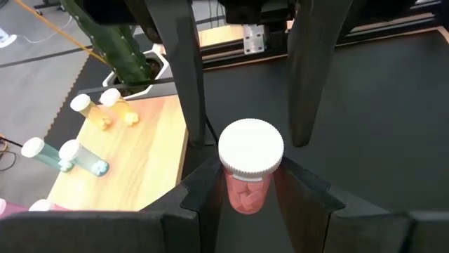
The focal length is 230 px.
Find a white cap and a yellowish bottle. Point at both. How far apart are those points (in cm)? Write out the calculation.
White cap: pixel (33, 146), depth ≈ 29.0 cm
Yellowish bottle: pixel (111, 99), depth ≈ 31.3 cm
Offset across the image ≈ 11.0 cm
Depth offset = 31.3 − 29.0 = 2.3 cm
Straight-line distance = √(offset across the image² + depth offset²) = √(11.0² + 2.3²) = 11.2 cm
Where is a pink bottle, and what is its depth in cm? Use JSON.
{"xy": [251, 141], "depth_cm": 9.3}
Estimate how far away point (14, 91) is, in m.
2.480
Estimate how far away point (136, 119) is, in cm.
35.3
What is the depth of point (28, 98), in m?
2.330
